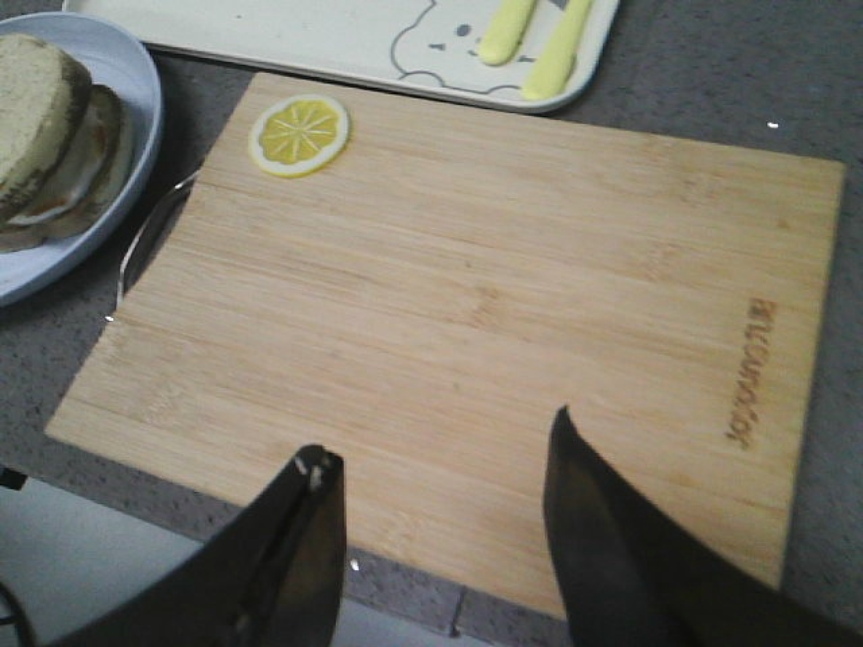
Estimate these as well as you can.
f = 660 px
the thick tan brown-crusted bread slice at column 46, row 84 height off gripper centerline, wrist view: up: 6 cm
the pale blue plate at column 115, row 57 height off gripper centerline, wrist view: up: 7 cm
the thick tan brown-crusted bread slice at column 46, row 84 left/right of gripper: left
